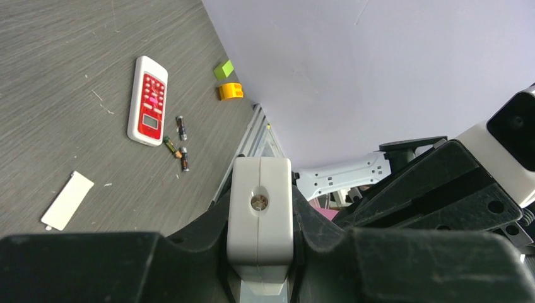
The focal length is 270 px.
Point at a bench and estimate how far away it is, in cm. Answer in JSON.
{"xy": [57, 57], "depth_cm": 31.0}
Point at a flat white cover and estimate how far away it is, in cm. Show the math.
Pixel: (67, 199)
Edge pixels: (56, 197), (76, 210)
Size in the image = sqrt((76 - 56)^2 + (210 - 197)^2) = 24 px
Physical size: about 2.5 cm
Distance = focal length * physical size / size in the image = 270 * 2.5 / 24 = 28.1 cm
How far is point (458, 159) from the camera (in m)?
0.18
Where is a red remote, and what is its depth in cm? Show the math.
Pixel: (146, 101)
Edge pixels: (130, 99), (165, 102)
Size in the image = sqrt((165 - 130)^2 + (102 - 99)^2) = 35 px
Physical size: about 5.4 cm
Distance = focal length * physical size / size in the image = 270 * 5.4 / 35 = 41.7 cm
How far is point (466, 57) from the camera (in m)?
0.61
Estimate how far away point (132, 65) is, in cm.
40.5
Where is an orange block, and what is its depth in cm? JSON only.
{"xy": [230, 91], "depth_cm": 60.4}
